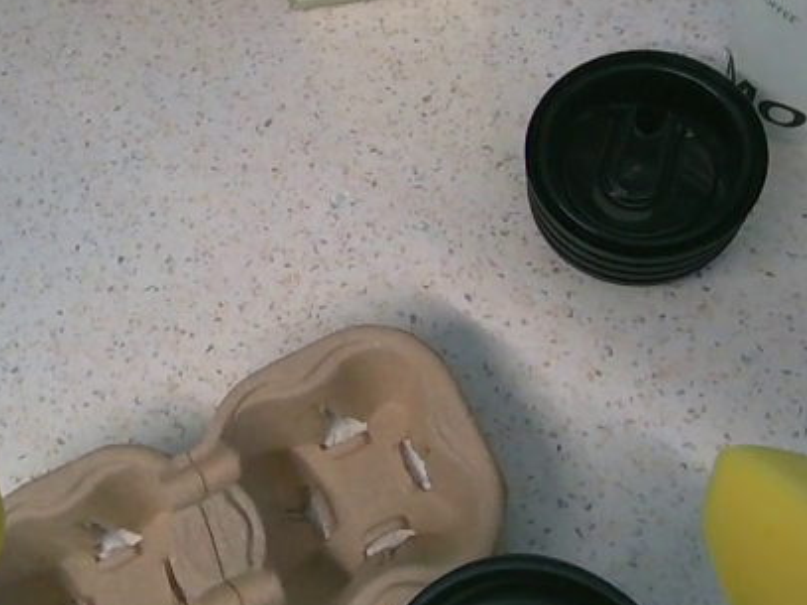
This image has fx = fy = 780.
Prompt: Move the black lid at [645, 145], not the camera: which way, horizontally, gets it centred in the image?
Response: left

Prompt: Is the black lid too wide for fingers limited to a 6 cm opening? Reply YES or NO.
Response: YES

